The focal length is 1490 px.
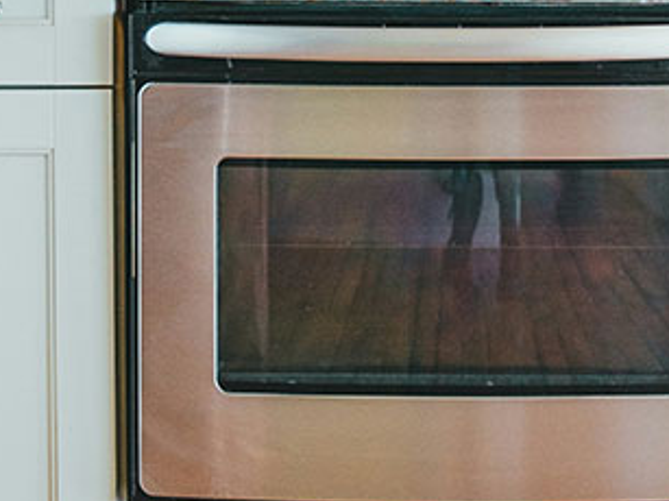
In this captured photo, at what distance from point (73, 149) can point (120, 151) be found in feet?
0.16

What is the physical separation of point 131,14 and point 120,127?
112mm

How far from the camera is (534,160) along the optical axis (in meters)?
1.43

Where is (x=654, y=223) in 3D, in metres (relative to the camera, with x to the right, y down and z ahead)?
(0.31, -0.03, 1.43)

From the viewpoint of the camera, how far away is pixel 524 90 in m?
1.43

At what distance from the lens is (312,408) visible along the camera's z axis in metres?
1.47

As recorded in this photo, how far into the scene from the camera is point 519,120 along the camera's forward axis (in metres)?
1.43

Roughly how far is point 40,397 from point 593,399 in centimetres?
55

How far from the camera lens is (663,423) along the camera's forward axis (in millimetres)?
1439

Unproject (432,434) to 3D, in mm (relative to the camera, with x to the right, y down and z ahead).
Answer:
(96, 180, 1460)

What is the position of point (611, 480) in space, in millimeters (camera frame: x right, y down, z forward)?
(271, 225, 1446)

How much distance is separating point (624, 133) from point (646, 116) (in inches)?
1.1

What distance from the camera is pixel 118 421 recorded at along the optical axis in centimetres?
153

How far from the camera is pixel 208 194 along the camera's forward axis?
1.46 meters

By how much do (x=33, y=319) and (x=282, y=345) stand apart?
0.83ft

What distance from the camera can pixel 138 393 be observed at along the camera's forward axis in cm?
149

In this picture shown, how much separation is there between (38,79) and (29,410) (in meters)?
0.33

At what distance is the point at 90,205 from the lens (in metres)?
1.50
